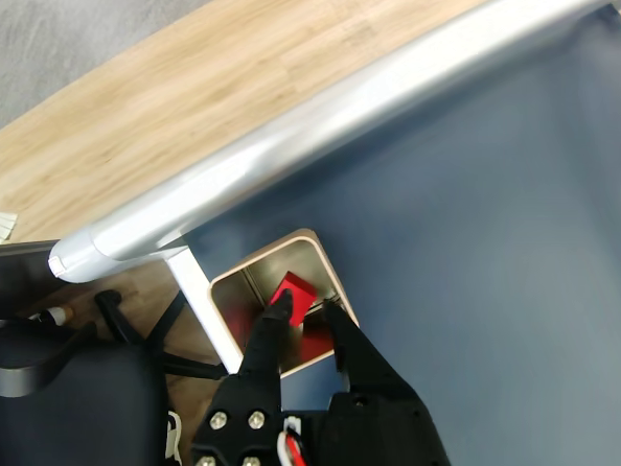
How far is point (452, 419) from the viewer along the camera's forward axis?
0.747 feet

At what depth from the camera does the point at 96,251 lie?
130 millimetres

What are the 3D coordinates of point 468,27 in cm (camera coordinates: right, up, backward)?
(7.0, 9.1, -11.6)

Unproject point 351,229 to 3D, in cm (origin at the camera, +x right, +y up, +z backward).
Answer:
(3.5, 0.3, -21.8)

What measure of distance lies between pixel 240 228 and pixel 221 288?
0.072 metres

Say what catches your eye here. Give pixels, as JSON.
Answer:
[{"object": "red cube", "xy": [293, 292]}]

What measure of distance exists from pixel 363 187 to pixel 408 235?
0.181 feet

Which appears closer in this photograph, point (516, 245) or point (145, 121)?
point (516, 245)

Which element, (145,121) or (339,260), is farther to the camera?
(145,121)

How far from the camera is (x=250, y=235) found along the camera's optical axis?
0.221 m

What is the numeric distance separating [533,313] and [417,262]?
4.23 inches

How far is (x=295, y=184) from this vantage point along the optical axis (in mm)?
217

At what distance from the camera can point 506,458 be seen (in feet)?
0.753

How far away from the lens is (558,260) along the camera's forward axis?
214 mm

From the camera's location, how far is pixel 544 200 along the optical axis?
21.2cm

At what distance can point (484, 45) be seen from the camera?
0.118 metres

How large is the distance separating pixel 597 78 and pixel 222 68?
999 mm
